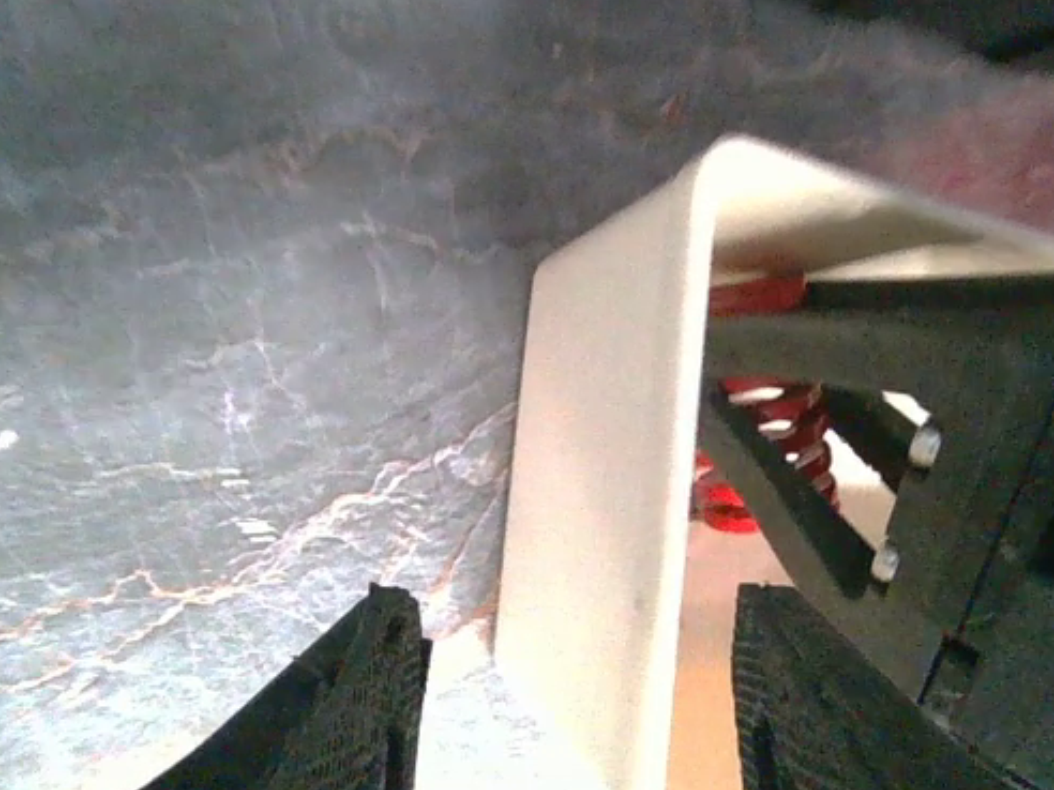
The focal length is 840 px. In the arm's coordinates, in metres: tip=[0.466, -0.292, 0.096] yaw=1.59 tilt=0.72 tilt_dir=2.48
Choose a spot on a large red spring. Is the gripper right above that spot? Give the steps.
Large red spring: pixel (789, 409)
Spot straight below the gripper: (391, 578)
Offset right in the picture: about 0.057 m
Offset up in the picture: about 0.033 m
Picture right, in the arm's axes = (cos(yaw), sin(yaw)) = (cos(1.59), sin(1.59)) = (-0.019, 1.000)
Picture up, in the arm's axes = (-sin(yaw), cos(yaw)) = (-1.000, -0.019)
Move = offset right * picture right + offset up * picture up = 0.057 * (-0.019, 1.000) + 0.033 * (-1.000, -0.019) = (-0.034, 0.056) m
New position = tip + move = (0.466, -0.292) + (-0.034, 0.056) = (0.432, -0.236) m
Distance to move = sqrt((-0.034)^2 + 0.056^2) = 0.066 m
Lined up (within 0.02 m)? 0.066 >= 0.02, so no
